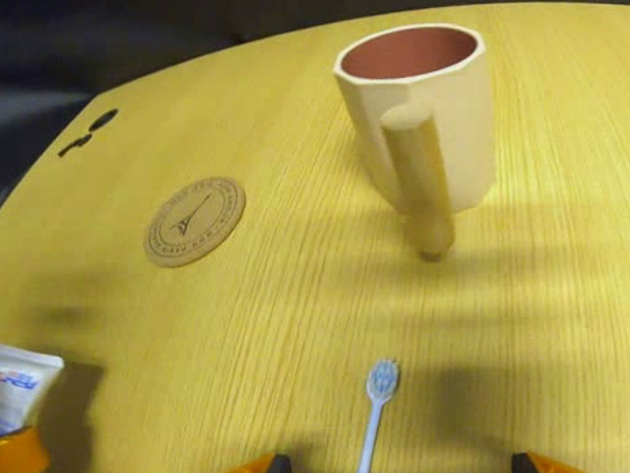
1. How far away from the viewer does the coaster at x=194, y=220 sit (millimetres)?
Approx. 337 millimetres.
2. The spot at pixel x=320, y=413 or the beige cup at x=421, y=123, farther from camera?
The spot at pixel x=320, y=413.
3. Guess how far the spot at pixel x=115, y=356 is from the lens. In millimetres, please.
Approx. 273 millimetres.
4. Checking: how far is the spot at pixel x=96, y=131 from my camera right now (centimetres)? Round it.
Approx. 60 centimetres.
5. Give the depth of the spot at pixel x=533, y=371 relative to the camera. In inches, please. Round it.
Approx. 7 inches.
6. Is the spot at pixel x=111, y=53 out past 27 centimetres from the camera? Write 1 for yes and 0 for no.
1
